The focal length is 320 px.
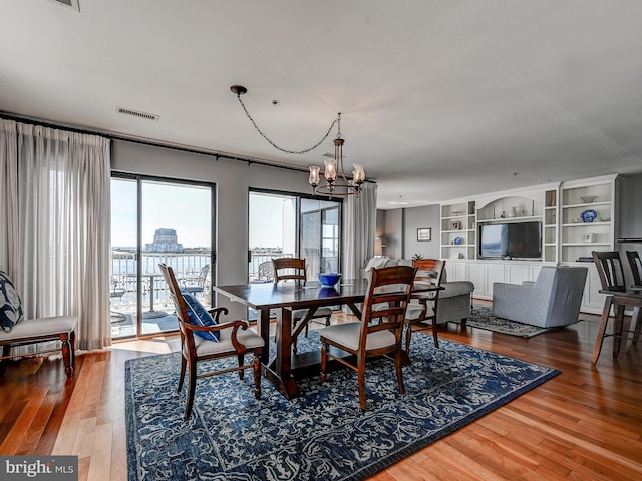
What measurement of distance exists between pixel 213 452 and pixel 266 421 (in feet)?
1.31

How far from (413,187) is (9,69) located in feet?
20.6

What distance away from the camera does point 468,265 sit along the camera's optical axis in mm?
7957

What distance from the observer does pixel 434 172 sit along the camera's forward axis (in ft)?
18.2

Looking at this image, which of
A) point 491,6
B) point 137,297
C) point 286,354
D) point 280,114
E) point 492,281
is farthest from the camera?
point 492,281

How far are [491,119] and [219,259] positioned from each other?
372cm

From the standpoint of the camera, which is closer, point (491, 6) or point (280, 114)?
point (491, 6)

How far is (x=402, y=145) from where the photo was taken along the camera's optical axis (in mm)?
4145

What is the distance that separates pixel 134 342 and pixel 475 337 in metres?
4.29

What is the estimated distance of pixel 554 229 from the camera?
657 cm

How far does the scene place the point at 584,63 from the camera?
222 centimetres

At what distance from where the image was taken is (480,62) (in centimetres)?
223

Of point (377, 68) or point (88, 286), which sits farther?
point (88, 286)

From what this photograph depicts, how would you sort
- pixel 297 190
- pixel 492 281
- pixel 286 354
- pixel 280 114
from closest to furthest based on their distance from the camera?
pixel 286 354
pixel 280 114
pixel 297 190
pixel 492 281

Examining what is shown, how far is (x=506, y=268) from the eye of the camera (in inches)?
284

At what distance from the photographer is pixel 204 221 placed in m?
4.54

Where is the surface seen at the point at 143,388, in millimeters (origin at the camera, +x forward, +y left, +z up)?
(2576, 1435, -1200)

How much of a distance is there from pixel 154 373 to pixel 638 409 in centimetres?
382

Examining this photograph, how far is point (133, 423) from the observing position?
2.07 meters

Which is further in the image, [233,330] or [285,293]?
[285,293]

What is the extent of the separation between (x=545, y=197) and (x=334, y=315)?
5086 millimetres

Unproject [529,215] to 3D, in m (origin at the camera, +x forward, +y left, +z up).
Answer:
(7.06, -4.62, 0.55)

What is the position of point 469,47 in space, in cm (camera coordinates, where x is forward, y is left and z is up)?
(206, -97, 125)
